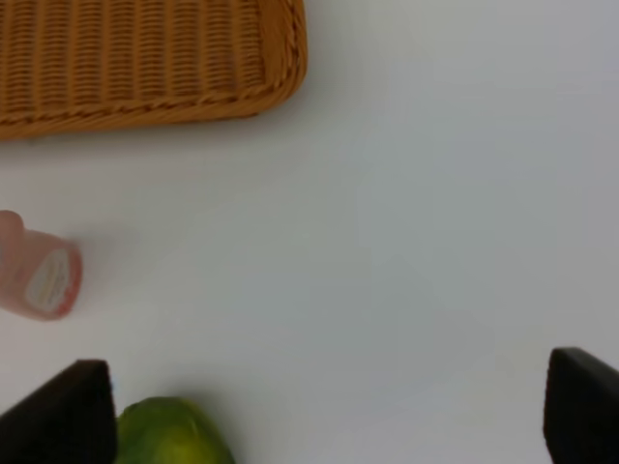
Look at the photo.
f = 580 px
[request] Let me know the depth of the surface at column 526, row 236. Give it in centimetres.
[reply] about 40.5 centimetres
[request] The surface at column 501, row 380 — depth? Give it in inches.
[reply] about 14.8 inches
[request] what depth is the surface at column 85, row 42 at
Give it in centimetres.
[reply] about 45.1 centimetres
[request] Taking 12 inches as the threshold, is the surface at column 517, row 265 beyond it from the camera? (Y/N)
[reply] Y
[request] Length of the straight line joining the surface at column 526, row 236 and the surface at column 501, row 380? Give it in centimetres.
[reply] about 10.0 centimetres
